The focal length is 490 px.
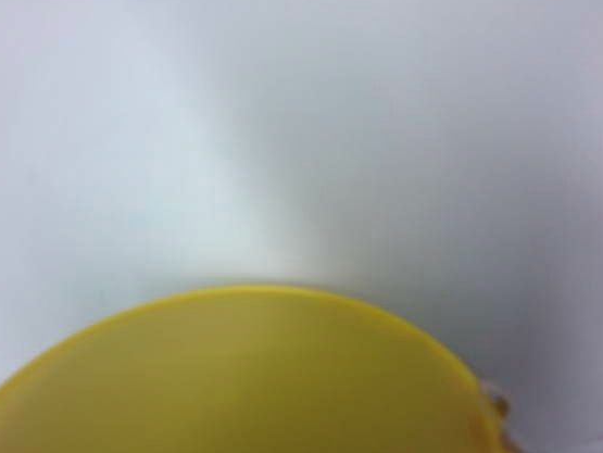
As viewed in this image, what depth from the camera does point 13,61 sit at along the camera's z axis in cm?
9.9

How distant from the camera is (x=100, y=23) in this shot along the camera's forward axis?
0.309 feet

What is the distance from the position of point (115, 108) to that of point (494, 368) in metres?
0.092

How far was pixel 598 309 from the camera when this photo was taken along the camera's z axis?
9.4 cm

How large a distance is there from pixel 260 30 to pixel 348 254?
0.045 m

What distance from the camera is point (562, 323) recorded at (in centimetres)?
9.6

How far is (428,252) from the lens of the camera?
3.79 inches

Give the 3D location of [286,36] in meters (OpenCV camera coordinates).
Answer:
(-0.003, -0.034, 0.089)

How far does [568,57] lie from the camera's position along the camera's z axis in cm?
8.3

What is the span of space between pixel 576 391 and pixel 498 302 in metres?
0.025

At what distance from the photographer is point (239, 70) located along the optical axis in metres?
0.092

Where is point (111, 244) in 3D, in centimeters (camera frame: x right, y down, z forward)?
(-4.2, 0.4, 10.8)

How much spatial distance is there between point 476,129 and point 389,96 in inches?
0.64

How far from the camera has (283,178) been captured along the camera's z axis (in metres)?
0.097

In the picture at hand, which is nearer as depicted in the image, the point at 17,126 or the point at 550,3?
the point at 550,3

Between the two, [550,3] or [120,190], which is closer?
[550,3]
